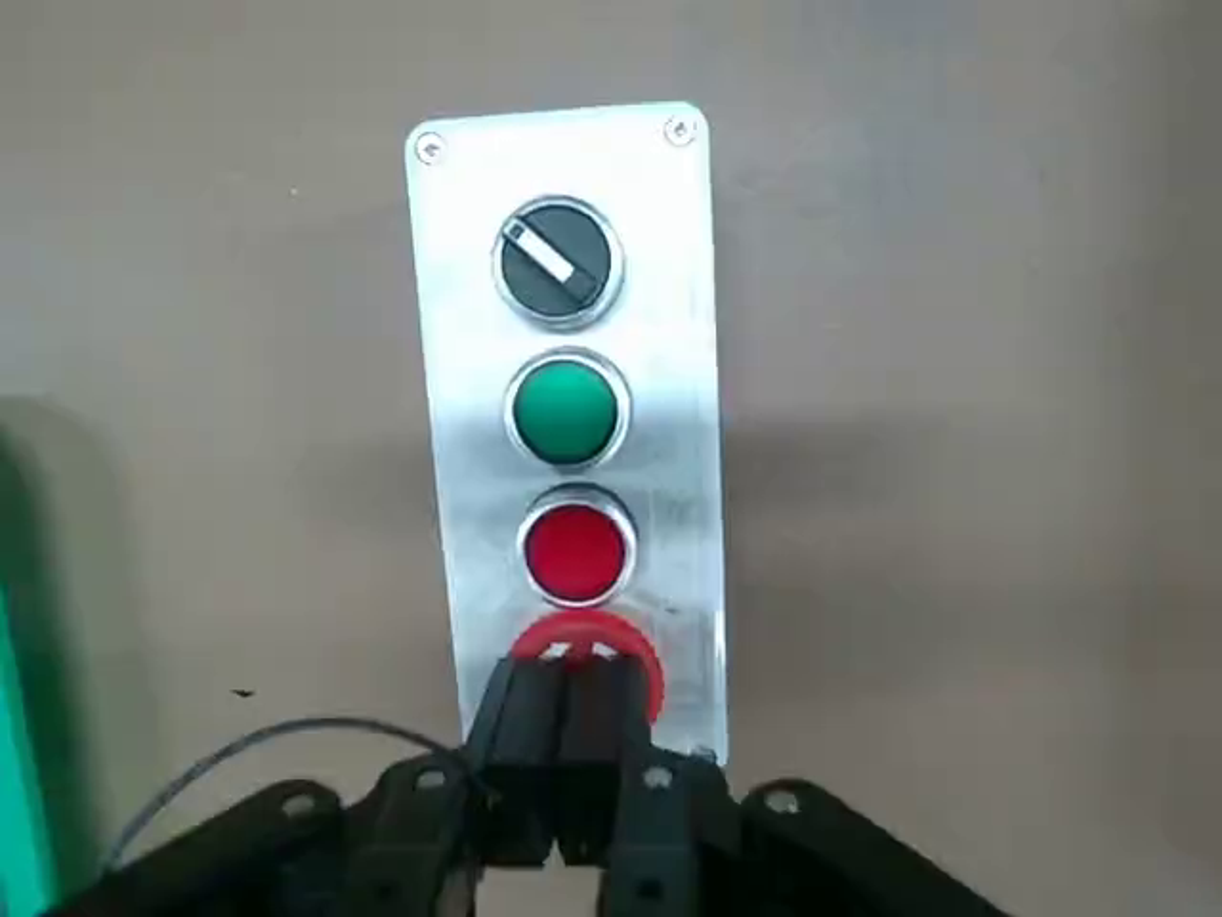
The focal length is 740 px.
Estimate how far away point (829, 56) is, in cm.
22.4
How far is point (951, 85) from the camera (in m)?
0.223
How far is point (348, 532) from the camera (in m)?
0.258
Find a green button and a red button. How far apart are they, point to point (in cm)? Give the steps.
Green button: at (566, 411), depth ≈ 17.1 cm
Red button: at (575, 549), depth ≈ 17.4 cm
Offset in the image plane ≈ 3.2 cm
Depth offset = 17.4 - 17.1 = 0.3 cm
Straight-line distance = √(offset in the image plane² + depth offset²) = √(3.2² + 0.3²) = 3.2 cm
